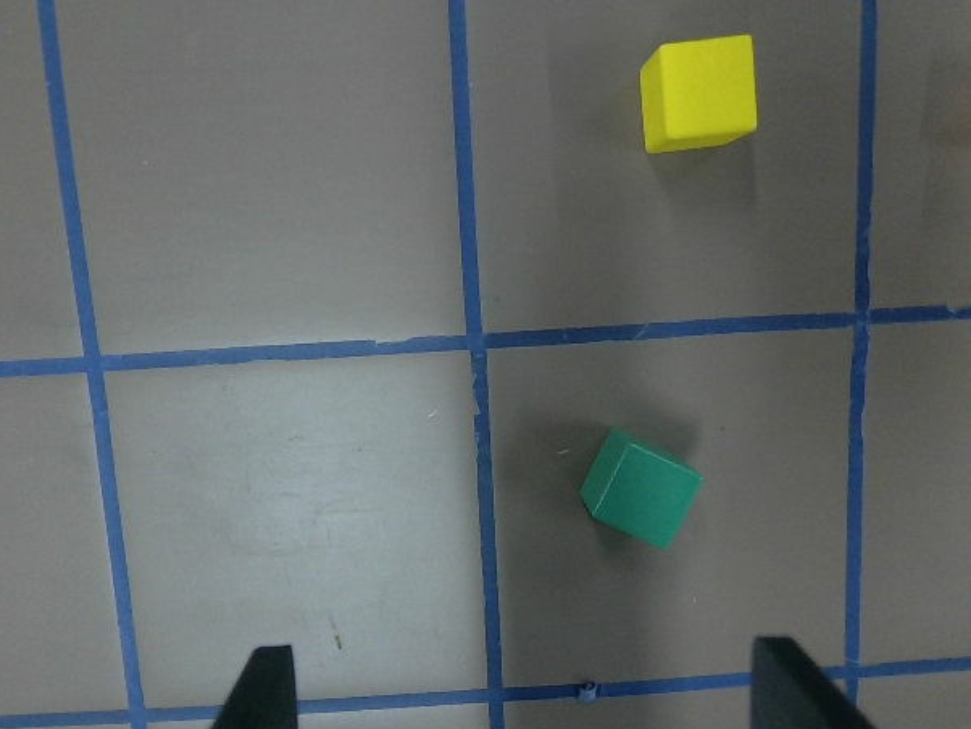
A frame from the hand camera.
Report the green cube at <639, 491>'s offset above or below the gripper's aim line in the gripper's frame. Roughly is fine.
Down by 0.03 m
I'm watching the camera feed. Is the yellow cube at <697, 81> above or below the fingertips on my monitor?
Above
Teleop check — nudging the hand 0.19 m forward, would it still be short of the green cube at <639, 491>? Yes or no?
Yes
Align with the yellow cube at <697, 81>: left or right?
Right
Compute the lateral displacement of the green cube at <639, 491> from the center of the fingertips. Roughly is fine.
Right by 0.09 m
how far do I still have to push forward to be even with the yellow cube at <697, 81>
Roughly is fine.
About 0.26 m
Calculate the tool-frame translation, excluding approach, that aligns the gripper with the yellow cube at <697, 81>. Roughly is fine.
Right by 0.12 m, up by 0.20 m
